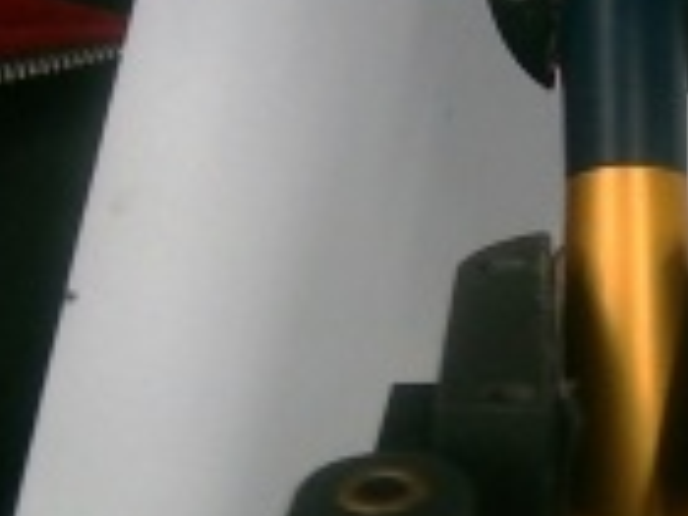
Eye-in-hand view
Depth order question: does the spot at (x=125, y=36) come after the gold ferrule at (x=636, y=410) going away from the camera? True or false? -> true
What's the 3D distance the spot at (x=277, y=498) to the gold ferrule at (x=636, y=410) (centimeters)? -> 11.6 cm
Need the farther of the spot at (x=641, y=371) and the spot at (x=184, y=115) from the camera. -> the spot at (x=184, y=115)
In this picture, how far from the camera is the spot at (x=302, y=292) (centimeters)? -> 20.6 cm
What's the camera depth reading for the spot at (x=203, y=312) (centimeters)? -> 21.1 cm
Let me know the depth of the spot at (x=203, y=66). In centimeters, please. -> 22.3 cm
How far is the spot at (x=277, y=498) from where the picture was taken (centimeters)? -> 19.8 cm
